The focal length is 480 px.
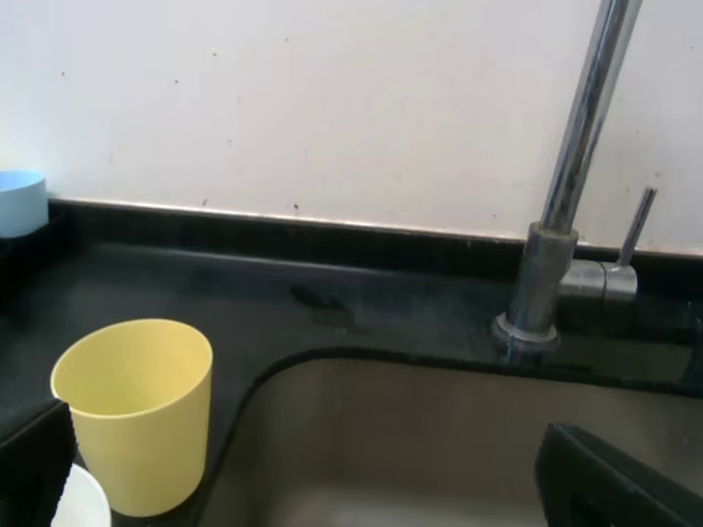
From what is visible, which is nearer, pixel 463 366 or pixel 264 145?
pixel 463 366

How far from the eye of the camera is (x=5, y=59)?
453 mm

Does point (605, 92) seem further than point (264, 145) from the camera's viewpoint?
No

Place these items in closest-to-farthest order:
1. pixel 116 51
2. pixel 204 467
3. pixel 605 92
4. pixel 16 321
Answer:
pixel 204 467, pixel 605 92, pixel 16 321, pixel 116 51

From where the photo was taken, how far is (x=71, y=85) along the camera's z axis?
0.46m

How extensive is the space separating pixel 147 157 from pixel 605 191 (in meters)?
0.46

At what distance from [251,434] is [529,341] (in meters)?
0.24

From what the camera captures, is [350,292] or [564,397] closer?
[564,397]

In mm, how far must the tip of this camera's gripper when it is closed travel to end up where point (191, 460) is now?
176

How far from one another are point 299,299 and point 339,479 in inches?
6.61

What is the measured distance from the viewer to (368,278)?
0.50m

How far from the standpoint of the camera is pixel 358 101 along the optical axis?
0.46m

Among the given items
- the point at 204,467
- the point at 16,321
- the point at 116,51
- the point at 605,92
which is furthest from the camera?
the point at 116,51

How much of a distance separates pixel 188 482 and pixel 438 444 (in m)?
0.24

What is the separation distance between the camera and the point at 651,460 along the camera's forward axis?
406 mm

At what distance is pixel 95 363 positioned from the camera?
24.3 cm

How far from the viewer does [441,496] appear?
438 mm

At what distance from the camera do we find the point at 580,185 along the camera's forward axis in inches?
14.65

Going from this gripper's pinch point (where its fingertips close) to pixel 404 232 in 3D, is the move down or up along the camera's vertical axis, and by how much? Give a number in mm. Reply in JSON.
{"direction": "up", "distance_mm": 68}

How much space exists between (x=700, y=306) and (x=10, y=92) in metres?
0.73

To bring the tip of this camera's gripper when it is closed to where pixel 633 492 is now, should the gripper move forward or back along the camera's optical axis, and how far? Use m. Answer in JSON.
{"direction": "back", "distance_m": 0.023}

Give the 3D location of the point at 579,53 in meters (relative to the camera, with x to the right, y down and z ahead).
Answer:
(0.195, -0.181, 0.434)

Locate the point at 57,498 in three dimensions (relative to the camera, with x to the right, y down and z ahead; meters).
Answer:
(-0.056, 0.045, 0.086)

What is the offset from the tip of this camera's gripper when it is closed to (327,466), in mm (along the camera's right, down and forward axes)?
(-13, 145, 327)

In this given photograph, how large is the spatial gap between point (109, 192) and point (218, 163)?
135mm

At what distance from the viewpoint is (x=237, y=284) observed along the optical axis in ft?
1.55

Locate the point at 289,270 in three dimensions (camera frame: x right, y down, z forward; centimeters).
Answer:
(-6.7, 0.7, 50.4)
